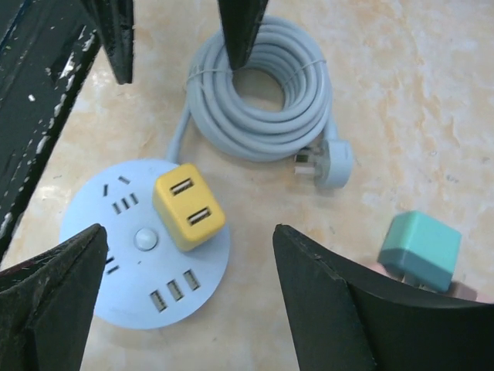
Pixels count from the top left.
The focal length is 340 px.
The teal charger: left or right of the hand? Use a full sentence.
To center on the teal charger, the arm must translate right.

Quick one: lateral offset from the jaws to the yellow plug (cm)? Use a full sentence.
The side offset from the fingertips to the yellow plug works out to 0.3 cm left.

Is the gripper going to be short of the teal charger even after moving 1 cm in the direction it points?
Yes.

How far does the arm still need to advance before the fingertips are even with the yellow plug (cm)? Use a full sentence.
The forward offset of the yellow plug from the gripper's fingertips along the gripper's axis is 2.3 cm.

